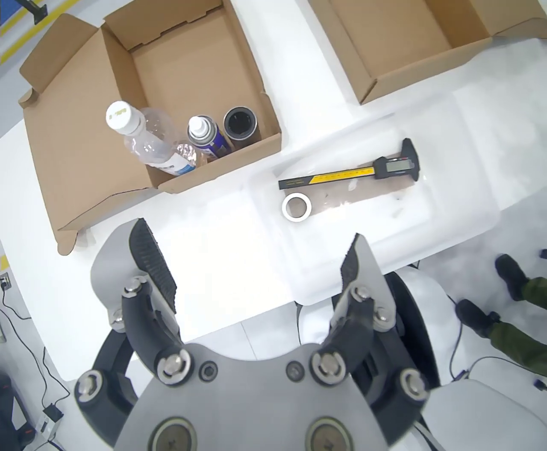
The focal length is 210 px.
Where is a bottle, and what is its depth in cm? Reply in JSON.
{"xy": [152, 138], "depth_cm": 23.3}
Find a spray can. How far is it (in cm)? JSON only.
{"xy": [204, 133], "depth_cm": 26.9}
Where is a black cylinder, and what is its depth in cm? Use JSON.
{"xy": [242, 130], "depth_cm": 31.3}
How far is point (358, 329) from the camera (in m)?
0.073
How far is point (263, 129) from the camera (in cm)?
36.1
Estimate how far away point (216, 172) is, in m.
0.344
